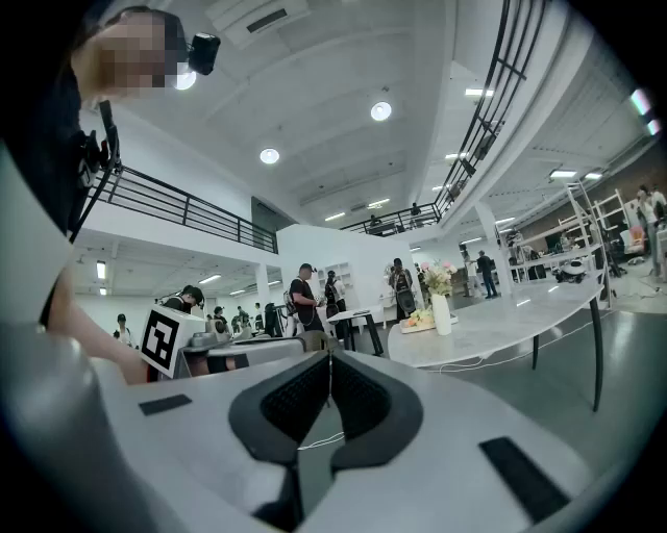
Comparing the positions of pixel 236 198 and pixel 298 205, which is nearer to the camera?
pixel 236 198

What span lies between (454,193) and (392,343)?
5.059 metres

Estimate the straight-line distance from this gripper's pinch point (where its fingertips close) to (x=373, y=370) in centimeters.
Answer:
4.0

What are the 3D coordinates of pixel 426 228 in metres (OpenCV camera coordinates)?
(3.160, -1.508, 4.847)

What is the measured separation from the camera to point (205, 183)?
3.056 metres

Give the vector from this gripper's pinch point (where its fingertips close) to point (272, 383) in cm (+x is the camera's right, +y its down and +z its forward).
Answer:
(-2.2, 0.0, -4.4)

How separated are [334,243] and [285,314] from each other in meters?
2.272

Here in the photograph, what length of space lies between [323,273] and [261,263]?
187.6 cm

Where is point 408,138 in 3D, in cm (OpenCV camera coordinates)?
(221.4, -402.7, 364.9)

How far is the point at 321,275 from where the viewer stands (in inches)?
169.27

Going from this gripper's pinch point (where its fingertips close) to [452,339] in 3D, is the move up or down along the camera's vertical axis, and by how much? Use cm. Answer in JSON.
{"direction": "down", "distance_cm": 21.3}

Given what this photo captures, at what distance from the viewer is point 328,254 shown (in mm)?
4312

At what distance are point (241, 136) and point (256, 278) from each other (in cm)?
385.7

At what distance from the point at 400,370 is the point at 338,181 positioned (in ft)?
20.668

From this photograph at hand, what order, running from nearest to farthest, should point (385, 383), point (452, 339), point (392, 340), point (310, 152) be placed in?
point (385, 383), point (452, 339), point (392, 340), point (310, 152)

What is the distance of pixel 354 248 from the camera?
4056 millimetres

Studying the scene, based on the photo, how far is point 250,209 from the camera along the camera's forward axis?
177.75 inches

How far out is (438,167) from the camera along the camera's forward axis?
414.3cm

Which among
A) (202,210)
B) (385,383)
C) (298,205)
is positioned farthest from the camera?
(298,205)

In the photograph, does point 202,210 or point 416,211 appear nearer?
point 202,210

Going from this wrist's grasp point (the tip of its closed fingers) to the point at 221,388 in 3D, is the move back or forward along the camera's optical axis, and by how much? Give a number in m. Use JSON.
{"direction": "back", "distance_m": 0.057}

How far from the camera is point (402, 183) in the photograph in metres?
5.537

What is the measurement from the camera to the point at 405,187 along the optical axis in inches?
221.31

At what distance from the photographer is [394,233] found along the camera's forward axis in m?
5.177

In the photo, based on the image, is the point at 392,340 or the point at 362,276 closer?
the point at 392,340

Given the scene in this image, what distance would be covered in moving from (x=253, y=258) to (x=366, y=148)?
474.2cm

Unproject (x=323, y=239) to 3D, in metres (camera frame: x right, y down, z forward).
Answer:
(-0.310, -0.929, 4.437)
